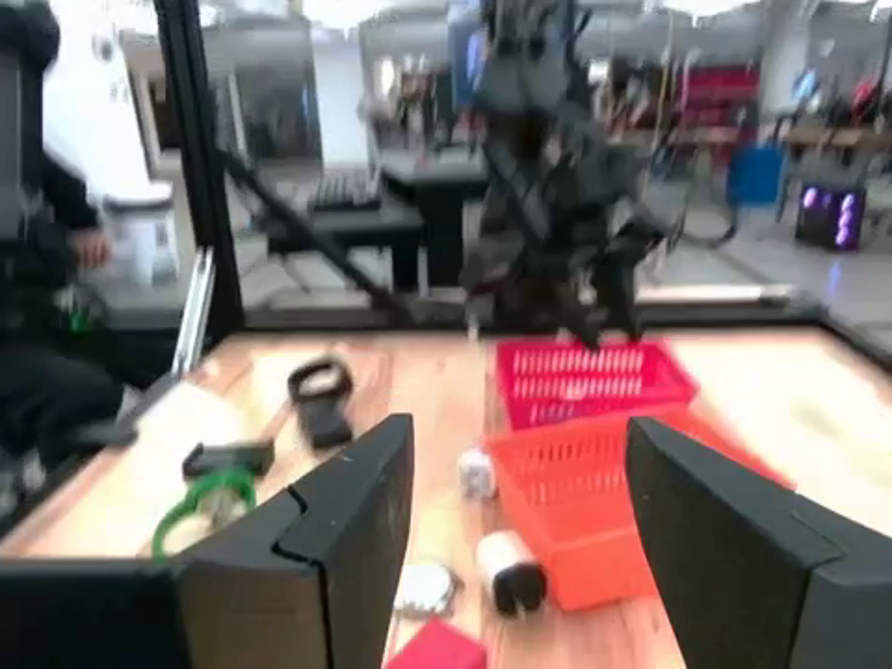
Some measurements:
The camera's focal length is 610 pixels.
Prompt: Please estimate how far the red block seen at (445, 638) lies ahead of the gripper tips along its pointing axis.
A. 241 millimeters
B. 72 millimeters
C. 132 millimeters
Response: C.

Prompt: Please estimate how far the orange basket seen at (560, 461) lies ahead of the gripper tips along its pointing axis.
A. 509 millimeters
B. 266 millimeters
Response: B.

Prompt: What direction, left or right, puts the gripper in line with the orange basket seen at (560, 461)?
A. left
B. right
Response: B.

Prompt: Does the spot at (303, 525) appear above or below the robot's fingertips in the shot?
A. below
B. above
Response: A.

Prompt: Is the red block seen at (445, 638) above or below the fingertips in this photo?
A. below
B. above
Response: A.

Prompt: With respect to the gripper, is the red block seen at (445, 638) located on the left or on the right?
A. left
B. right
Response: A.

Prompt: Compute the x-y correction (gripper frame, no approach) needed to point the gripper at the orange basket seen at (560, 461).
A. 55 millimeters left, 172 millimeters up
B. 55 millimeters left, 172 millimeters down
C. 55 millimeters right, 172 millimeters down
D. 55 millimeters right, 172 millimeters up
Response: C.

